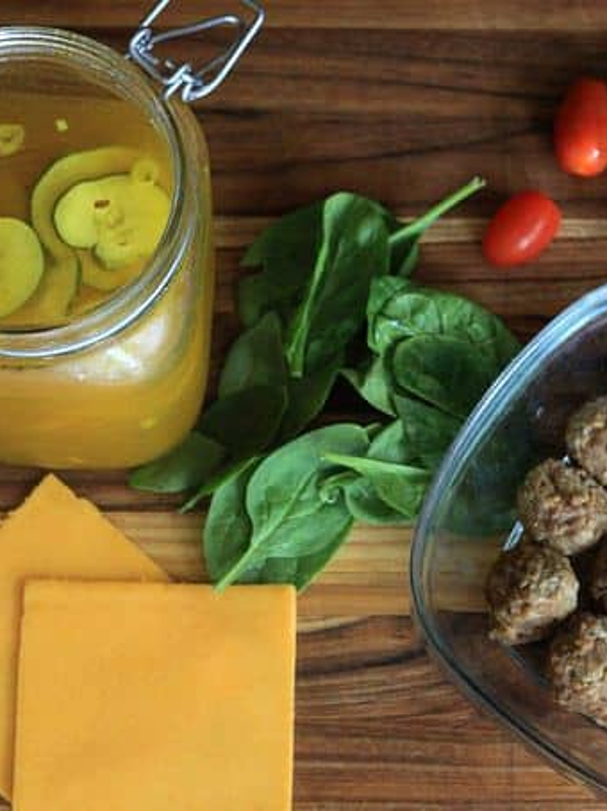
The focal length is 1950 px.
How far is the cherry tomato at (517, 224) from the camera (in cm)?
62.3
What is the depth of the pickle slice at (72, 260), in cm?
53.1
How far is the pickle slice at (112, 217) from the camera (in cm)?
53.1
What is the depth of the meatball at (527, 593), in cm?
58.9
